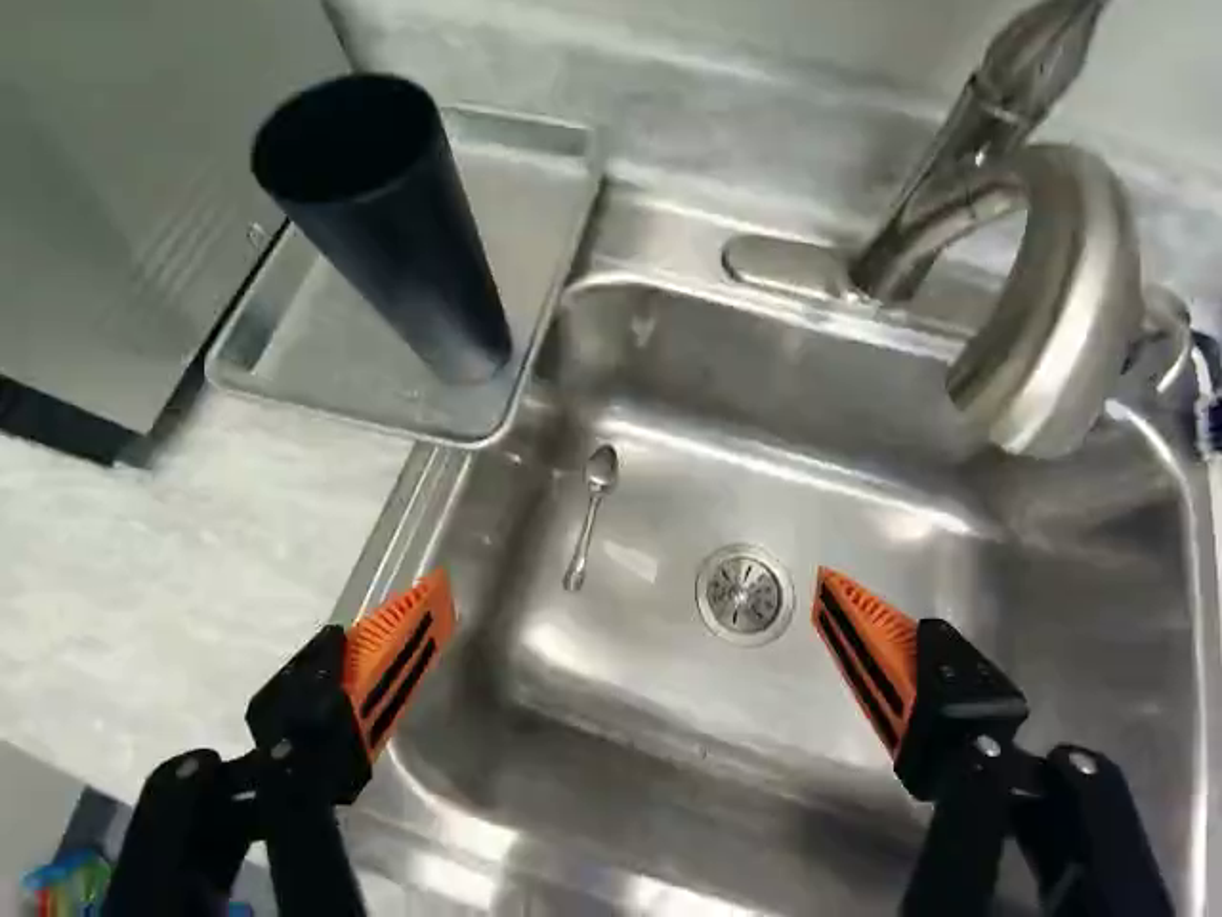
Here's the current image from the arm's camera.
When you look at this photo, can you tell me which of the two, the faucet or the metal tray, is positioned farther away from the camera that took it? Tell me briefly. Looks like the metal tray.
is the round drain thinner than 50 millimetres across no
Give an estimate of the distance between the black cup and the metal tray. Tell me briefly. 190 millimetres
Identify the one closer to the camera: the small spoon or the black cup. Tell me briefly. Should be the black cup.
